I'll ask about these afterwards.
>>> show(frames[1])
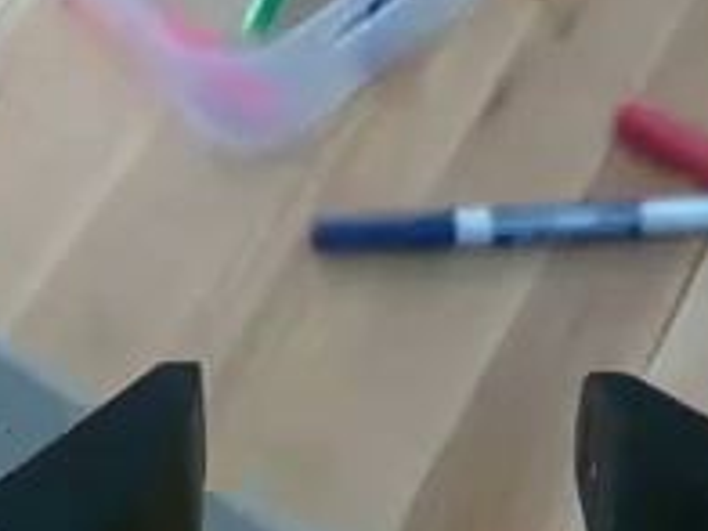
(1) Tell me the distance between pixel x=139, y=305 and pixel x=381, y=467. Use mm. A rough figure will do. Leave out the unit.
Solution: 92
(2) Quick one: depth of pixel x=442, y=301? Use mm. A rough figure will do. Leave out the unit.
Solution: 376
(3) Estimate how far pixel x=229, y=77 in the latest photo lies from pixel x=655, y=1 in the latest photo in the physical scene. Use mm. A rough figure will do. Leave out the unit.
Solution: 154
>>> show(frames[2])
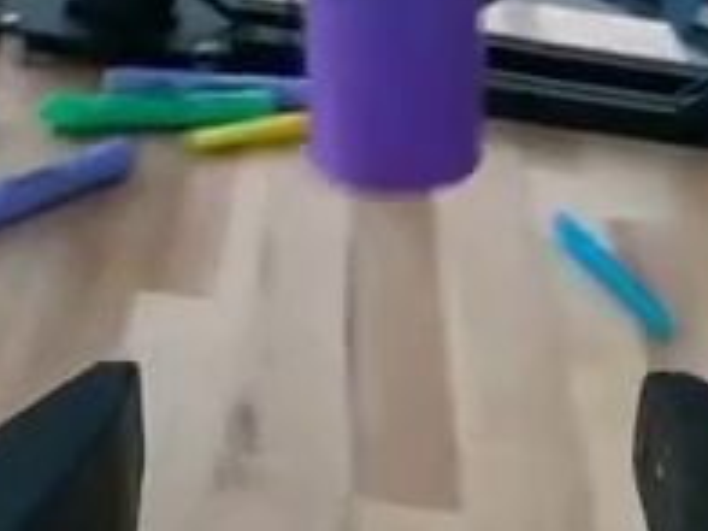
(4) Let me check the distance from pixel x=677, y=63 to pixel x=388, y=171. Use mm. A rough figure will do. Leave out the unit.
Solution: 654
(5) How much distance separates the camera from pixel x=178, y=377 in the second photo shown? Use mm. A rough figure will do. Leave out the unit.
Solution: 454
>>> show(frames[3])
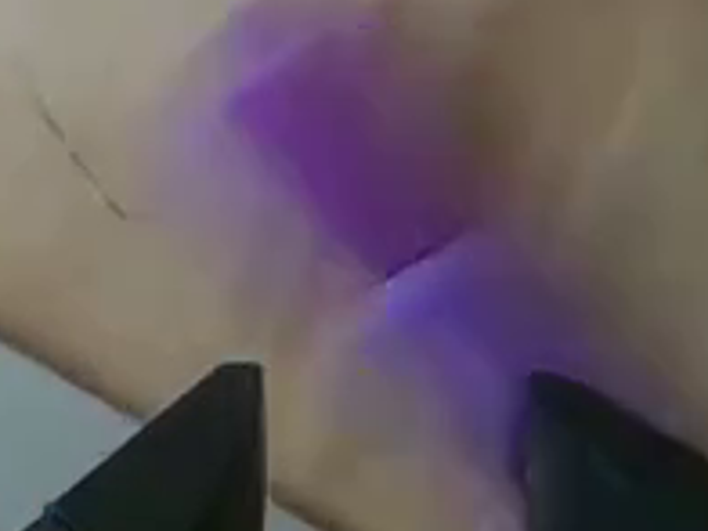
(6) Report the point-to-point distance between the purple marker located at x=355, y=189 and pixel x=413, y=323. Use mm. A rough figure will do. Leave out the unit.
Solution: 16
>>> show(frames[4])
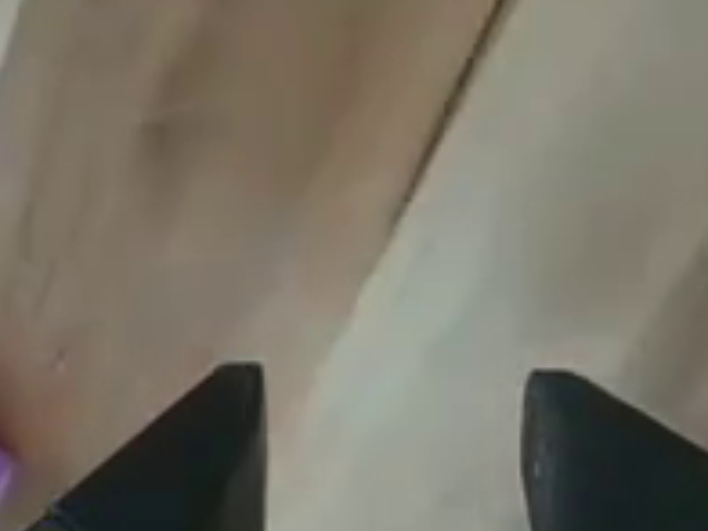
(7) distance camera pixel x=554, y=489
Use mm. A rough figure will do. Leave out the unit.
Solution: 97
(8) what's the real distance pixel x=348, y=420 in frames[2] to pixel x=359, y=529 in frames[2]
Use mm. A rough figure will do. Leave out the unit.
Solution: 54
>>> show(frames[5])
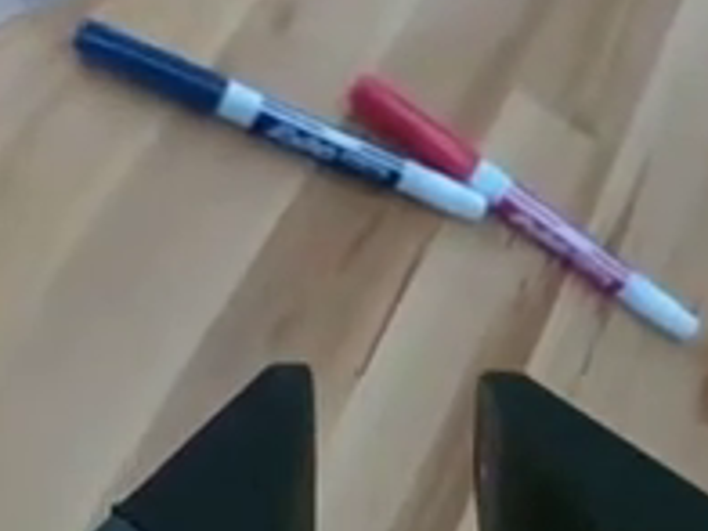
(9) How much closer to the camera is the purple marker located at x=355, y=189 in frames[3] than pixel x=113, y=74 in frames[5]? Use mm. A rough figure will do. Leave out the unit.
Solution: 222
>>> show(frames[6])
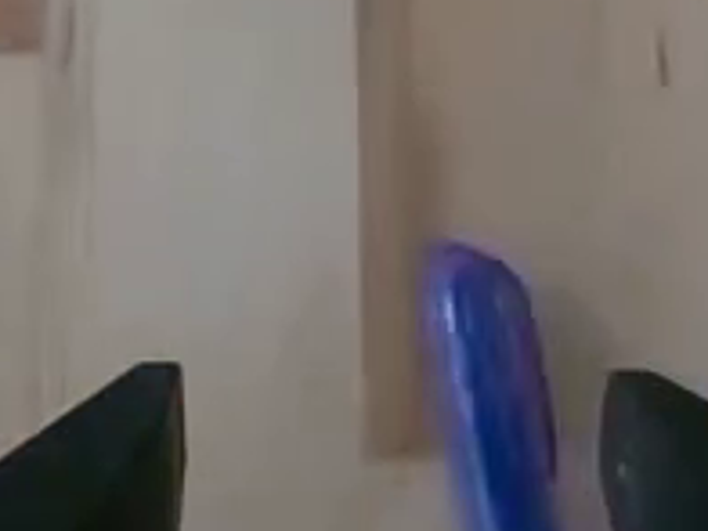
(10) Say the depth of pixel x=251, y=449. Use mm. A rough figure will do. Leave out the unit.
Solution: 154
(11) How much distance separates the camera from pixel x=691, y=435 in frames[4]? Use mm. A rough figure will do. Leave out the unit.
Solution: 121
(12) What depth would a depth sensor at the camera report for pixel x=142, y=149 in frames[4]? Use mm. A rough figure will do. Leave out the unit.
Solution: 117
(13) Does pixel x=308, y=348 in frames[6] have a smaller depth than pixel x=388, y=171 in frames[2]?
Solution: no
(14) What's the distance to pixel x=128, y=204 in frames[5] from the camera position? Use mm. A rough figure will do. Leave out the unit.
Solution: 329
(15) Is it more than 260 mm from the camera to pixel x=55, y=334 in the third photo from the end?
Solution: no
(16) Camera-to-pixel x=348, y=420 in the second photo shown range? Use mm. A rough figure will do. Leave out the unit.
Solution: 451
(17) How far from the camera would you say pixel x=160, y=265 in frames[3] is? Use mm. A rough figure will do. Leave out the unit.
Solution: 137
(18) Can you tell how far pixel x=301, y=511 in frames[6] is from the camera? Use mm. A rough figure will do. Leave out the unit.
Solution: 154
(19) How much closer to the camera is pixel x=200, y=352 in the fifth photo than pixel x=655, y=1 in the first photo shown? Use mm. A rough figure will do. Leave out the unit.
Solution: 98
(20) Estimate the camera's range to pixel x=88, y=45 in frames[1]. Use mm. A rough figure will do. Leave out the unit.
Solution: 404
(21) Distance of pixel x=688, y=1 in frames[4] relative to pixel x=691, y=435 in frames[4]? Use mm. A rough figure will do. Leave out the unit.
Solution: 44
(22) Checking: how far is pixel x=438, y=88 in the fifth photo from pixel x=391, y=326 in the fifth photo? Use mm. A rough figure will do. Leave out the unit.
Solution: 92
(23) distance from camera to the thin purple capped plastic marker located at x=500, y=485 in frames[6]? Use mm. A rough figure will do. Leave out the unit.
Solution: 148
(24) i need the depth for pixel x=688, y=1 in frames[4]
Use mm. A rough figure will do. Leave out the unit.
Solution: 104
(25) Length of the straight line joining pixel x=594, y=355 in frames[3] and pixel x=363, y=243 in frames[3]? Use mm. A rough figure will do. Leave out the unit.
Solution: 26
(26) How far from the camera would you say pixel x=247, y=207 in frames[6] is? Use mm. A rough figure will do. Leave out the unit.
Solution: 158
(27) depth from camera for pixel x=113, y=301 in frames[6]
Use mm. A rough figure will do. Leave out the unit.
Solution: 155
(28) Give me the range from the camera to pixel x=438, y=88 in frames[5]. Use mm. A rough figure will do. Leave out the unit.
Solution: 393
